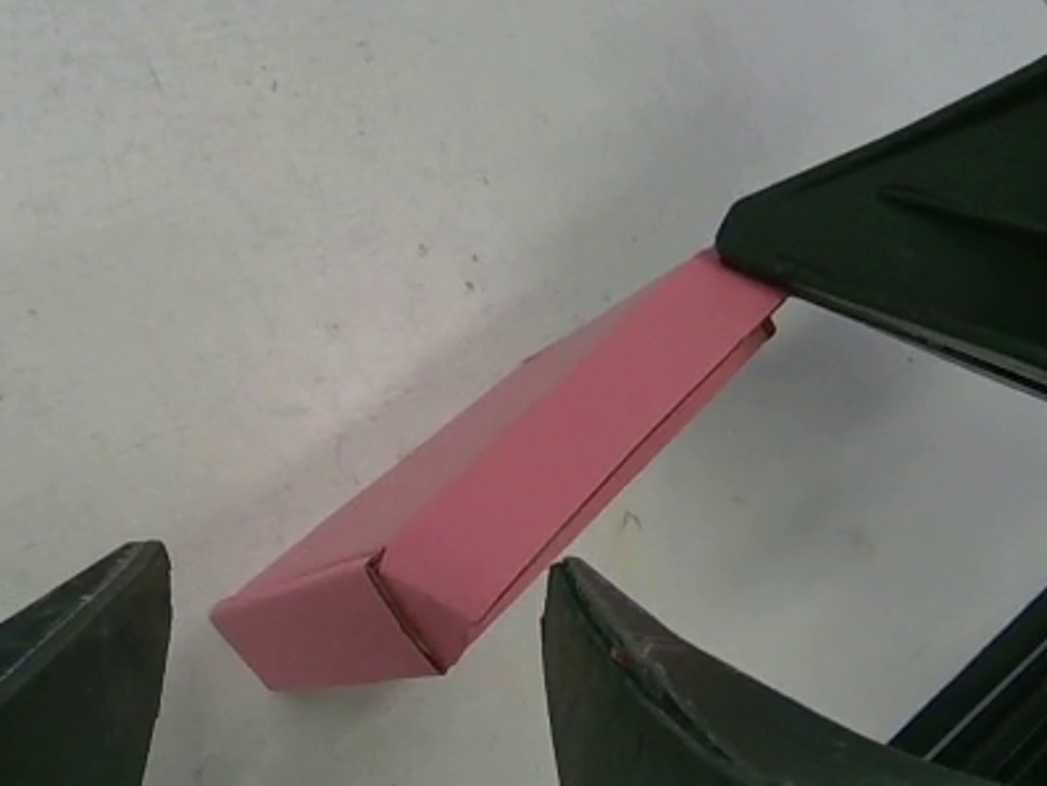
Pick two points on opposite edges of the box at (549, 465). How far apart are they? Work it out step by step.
True size: about 14.5 cm
Opposite edges: (269, 687), (772, 289)
Size in the image = sqrt((772 - 269)^2 + (687 - 289)^2) = 641 px
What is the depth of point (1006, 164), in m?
0.194
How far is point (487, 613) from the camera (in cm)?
17.1
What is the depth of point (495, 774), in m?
0.269
